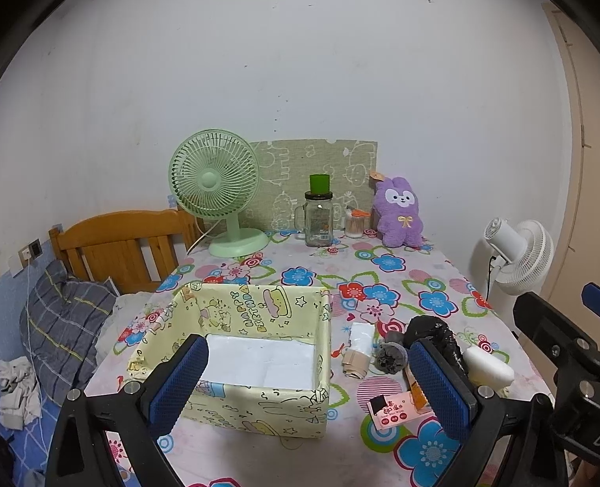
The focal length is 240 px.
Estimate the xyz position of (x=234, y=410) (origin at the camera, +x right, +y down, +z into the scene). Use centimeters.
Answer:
(-6.0, 14.9, 17.5)

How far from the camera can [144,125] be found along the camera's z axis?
0.640m

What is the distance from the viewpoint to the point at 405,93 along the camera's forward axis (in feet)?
1.971

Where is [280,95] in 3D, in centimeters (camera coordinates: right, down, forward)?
(-6.1, -44.4, 62.5)

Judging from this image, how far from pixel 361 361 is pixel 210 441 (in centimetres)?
21.3

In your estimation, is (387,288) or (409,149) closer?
(387,288)

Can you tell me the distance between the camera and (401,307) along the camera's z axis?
0.394 m

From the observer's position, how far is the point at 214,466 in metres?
0.157

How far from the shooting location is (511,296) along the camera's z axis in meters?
0.883

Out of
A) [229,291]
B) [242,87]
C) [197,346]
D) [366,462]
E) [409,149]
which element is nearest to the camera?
[197,346]

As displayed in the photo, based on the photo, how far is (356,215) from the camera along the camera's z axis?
643 mm

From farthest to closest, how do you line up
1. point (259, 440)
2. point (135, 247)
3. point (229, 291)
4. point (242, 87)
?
point (135, 247), point (242, 87), point (229, 291), point (259, 440)

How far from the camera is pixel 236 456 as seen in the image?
0.172 metres

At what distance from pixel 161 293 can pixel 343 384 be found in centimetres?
42.5

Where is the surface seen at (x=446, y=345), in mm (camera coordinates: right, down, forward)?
(165, 111, 219)

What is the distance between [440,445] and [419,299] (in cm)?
28.5

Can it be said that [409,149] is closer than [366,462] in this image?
No

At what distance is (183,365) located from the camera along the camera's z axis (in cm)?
7.9

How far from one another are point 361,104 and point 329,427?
766mm

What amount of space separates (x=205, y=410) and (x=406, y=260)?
21.09 inches

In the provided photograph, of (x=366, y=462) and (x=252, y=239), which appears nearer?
(x=366, y=462)

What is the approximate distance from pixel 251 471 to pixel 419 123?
0.888 m

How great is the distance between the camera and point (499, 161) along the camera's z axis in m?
0.647
